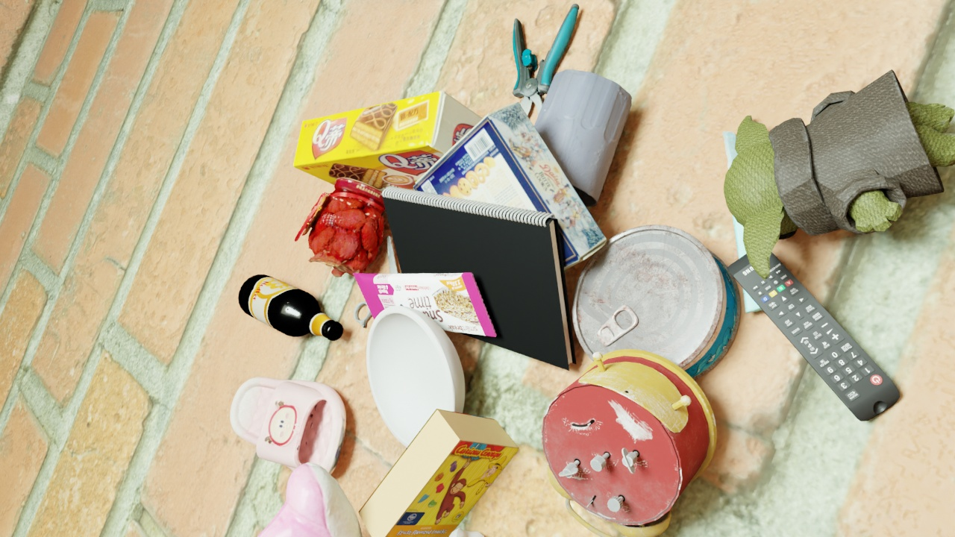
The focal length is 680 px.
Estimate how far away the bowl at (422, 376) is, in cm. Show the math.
Edges: (406, 307), (406, 446)
Physical span: about 14.1 cm
Apparent span = 446 - 307 = 139 px
Depth = focal length * physical span / apparent span = 680 * 14.1 / 139 = 69.0 cm
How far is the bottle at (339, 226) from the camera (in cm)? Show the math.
Edges: (379, 190), (332, 272)
Physical span: about 11.3 cm
Apparent span = sqrt((379 - 332)^2 + (272 - 190)^2) = 95 px
Depth = focal length * physical span / apparent span = 680 * 11.3 / 95 = 80.9 cm
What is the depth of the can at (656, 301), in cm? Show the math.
Edges: (573, 301), (739, 301)
Physical span: about 13.9 cm
Apparent span = 739 - 573 = 166 px
Depth = focal length * physical span / apparent span = 680 * 13.9 / 166 = 56.9 cm
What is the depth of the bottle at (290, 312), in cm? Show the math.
Edges: (240, 288), (343, 333)
Physical span: about 14.1 cm
Apparent span = sqrt((343 - 240)^2 + (333 - 288)^2) = 112 px
Depth = focal length * physical span / apparent span = 680 * 14.1 / 112 = 85.6 cm
